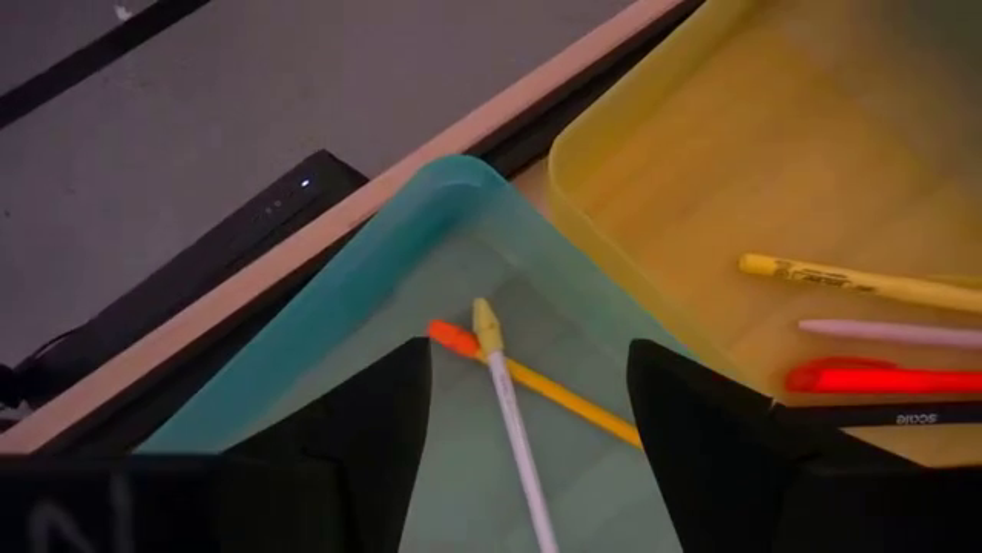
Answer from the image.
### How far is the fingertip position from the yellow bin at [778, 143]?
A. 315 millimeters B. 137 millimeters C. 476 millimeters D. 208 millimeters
D

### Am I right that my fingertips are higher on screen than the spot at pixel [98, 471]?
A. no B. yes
B

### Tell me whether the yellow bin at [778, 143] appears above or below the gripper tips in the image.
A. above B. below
A

